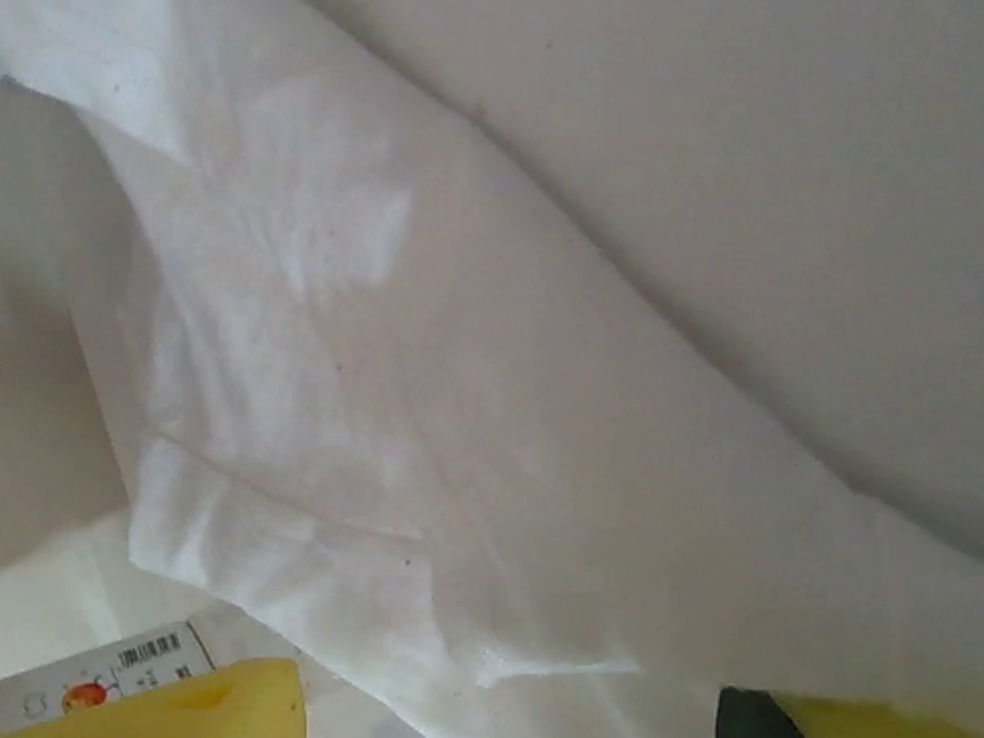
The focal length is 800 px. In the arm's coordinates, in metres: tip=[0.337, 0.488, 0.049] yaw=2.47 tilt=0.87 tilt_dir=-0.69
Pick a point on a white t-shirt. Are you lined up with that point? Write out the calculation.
White t-shirt: pixel (406, 458)
Where the gripper would land if lowered straight down: (614, 636)
Gap right in the image: about -0.051 m
Gap up in the image: about 0.004 m
Image right, in the arm's axes = (cos(yaw), sin(yaw)) = (cos(2.47), sin(2.47)) = (-0.783, 0.622)
Image up, in the arm's axes = (-sin(yaw), cos(yaw)) = (-0.622, -0.783)
Move = gap right * image right + gap up * image up = -0.051 * (-0.783, 0.622) + 0.004 * (-0.622, -0.783) = (0.037, -0.035) m
Goal = tip + move = (0.337, 0.488) + (0.037, -0.035) = (0.374, 0.453) m
Distance to move = sqrt(0.037^2 + (-0.035)^2) = 0.051 m
Lined up (within 0.02 m)? 0.051 >= 0.02, so no
